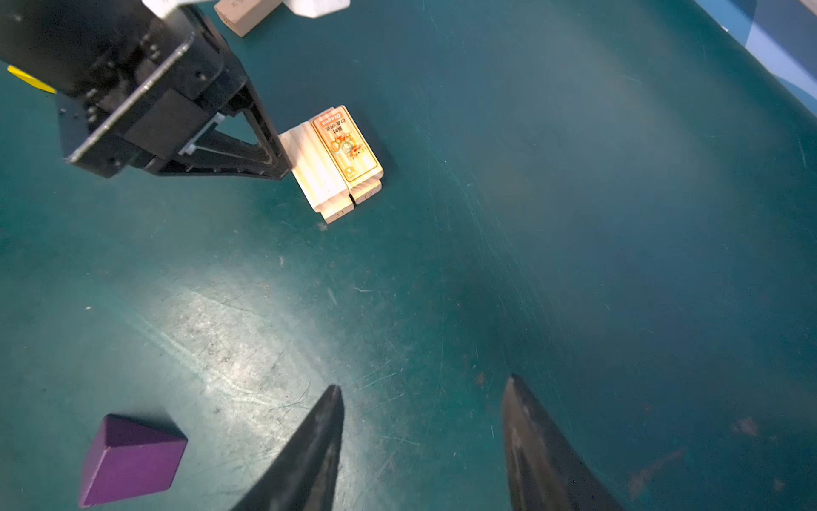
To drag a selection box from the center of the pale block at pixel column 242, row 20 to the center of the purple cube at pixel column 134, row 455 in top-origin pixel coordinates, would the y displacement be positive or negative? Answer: Positive.
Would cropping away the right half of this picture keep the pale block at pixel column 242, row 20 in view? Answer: Yes.
